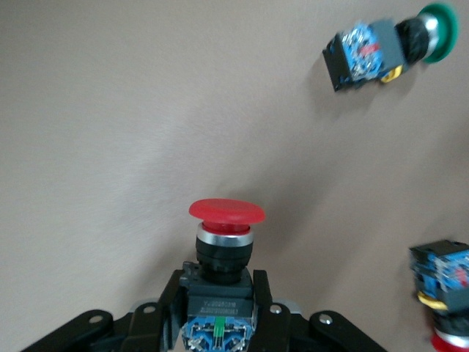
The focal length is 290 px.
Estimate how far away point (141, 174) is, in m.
0.196
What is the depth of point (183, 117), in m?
0.199
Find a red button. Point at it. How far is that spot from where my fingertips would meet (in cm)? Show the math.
Where the fingertips would meet: at (218, 286), depth ≈ 16.4 cm
Red button: at (226, 213), depth ≈ 13.6 cm
Forward = object depth - fingertip depth = 13.6 - 16.4 = -2.8 cm
Right of the fingertips ≈ 0.5 cm
Down from the fingertips ≈ -4.6 cm
Total distance = sqrt(forward^2 + right^2 + down^2) = sqrt((-2.8)^2 + 0.5^2 + (-4.6)^2) = 5.4 cm
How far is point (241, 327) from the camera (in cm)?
13.8
